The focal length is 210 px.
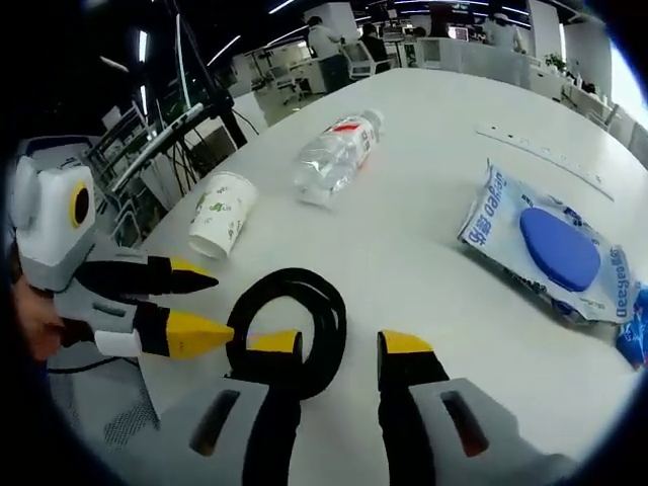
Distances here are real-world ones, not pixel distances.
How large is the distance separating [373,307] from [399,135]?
0.259 m

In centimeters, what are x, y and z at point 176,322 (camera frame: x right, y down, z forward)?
(-9.7, 5.3, 9.5)

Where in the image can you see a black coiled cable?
[322, 303]

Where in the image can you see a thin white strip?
(546,160)

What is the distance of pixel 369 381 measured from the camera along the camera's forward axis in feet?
0.373

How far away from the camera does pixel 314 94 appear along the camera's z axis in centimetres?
359.5

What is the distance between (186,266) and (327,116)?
0.407 m

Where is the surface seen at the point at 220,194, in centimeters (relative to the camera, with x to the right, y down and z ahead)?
(-12.3, -4.4, 20.2)

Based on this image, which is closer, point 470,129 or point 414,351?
point 414,351

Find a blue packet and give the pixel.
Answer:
(552, 247)

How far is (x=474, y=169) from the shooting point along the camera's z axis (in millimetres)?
206

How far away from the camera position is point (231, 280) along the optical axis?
19.6cm

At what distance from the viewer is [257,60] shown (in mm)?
3497

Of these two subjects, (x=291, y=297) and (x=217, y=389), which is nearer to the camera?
(x=217, y=389)

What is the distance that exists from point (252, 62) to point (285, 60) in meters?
0.800

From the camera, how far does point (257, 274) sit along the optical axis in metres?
0.192

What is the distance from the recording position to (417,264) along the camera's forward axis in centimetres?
15.7

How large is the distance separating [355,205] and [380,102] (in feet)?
1.121

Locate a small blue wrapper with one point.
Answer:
(632,334)

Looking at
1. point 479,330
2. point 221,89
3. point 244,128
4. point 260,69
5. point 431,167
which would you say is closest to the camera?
point 479,330

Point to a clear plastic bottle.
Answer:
(334, 152)

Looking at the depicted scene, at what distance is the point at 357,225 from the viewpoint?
198 millimetres

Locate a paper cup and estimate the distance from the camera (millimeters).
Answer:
(216, 212), 193 millimeters
